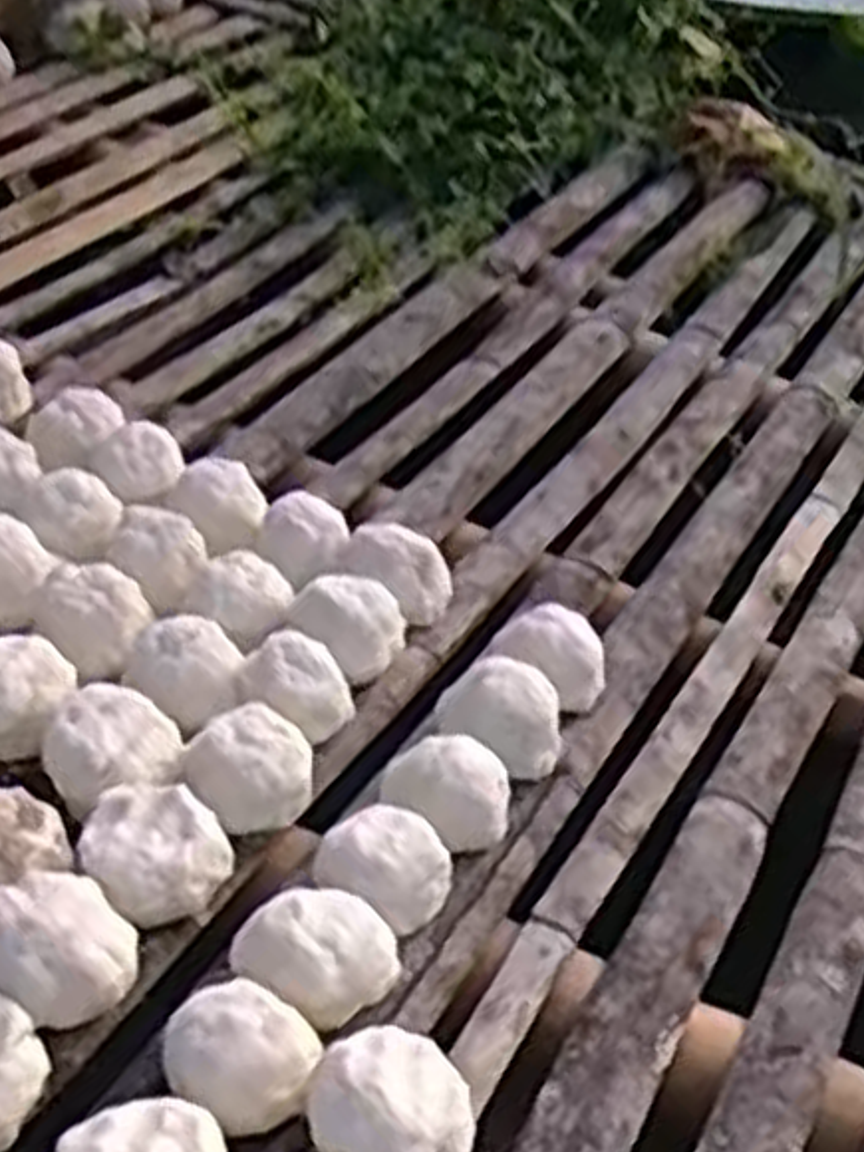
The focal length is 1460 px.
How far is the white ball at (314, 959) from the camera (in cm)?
75.9
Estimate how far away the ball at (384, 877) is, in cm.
81.1
